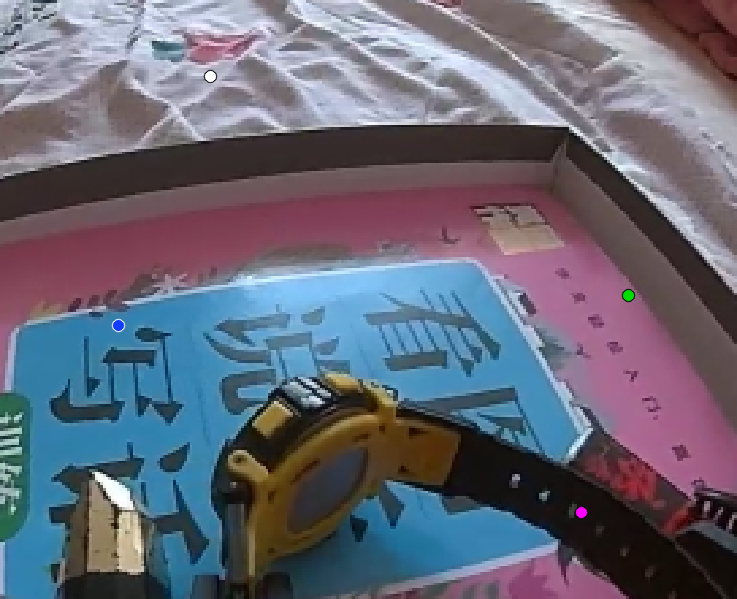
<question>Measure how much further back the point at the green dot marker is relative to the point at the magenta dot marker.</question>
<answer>around 10.3 cm</answer>
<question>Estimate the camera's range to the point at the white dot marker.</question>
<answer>around 33.7 cm</answer>
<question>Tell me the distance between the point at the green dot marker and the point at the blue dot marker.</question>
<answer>around 18.6 cm</answer>
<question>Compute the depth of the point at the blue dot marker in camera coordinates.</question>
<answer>around 19.0 cm</answer>
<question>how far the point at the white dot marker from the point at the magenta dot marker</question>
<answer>around 30.2 cm</answer>
